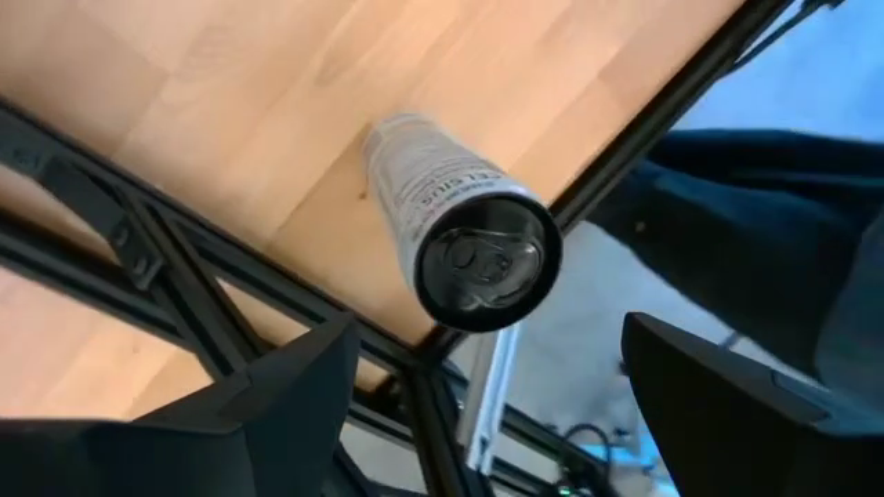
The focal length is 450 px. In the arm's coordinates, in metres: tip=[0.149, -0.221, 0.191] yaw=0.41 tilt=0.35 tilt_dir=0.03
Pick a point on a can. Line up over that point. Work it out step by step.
Can: pixel (474, 228)
Going straight down, the gripper lands at: (429, 246)
Gap right in the picture ≈ 0.015 m
Gap up in the picture ≈ 0.005 m
Picture right, in the arm's axes = (cos(yaw), sin(yaw)) = (cos(0.41), sin(0.41)) = (0.917, 0.399)
Picture up, in the arm's axes = (-sin(yaw), cos(yaw)) = (-0.399, 0.917)
Move = gap right × picture right + gap up × picture up = 0.015 × (0.917, 0.399) + 0.005 × (-0.399, 0.917) = (0.012, 0.011) m
Goal = tip + move = (0.149, -0.221) + (0.012, 0.011) = (0.161, -0.210) m
Length of the move = √(0.012² + 0.011²) = 0.016 m
Already lined up (within 0.02 m)? 0.016 < 0.02, so yes
